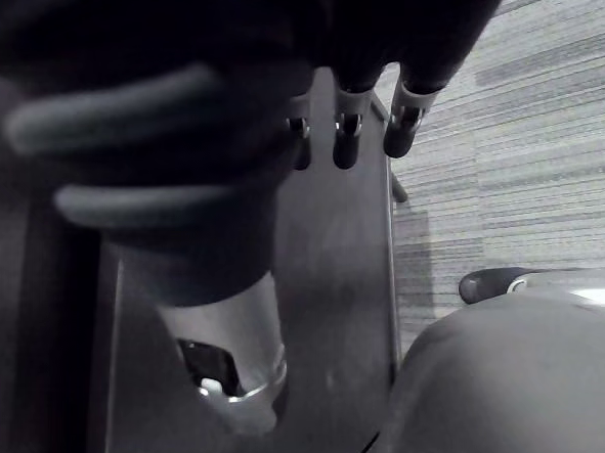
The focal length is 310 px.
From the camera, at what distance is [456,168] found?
628mm

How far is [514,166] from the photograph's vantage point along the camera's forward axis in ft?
1.88

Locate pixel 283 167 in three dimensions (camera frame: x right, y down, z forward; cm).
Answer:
(-0.4, -1.2, 6.5)

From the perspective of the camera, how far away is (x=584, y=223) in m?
0.50

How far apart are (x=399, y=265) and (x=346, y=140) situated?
0.53 meters

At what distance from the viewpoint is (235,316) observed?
0.07 meters

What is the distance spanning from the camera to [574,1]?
0.58 metres

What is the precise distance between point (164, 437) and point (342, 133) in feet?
0.49

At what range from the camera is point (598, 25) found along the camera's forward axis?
55.2 cm

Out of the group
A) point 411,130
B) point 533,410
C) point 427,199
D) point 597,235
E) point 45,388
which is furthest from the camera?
point 427,199

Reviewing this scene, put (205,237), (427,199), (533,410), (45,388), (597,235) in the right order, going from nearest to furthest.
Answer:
(205,237)
(45,388)
(533,410)
(597,235)
(427,199)

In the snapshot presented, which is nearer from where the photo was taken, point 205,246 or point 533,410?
point 205,246

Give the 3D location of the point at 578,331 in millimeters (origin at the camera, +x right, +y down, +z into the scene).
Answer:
(142, 54, 158)

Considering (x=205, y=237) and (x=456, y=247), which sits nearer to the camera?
(x=205, y=237)

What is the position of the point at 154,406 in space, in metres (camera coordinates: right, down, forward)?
(-0.049, 0.060, 0.099)

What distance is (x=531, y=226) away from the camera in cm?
53.7

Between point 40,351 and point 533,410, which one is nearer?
point 40,351

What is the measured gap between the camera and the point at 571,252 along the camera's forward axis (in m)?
0.50

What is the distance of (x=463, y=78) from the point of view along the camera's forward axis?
657 mm

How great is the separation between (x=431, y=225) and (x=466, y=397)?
21.30 inches

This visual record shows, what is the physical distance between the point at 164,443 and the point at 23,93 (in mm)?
108

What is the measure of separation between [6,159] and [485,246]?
64.1cm

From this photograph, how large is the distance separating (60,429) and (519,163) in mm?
693
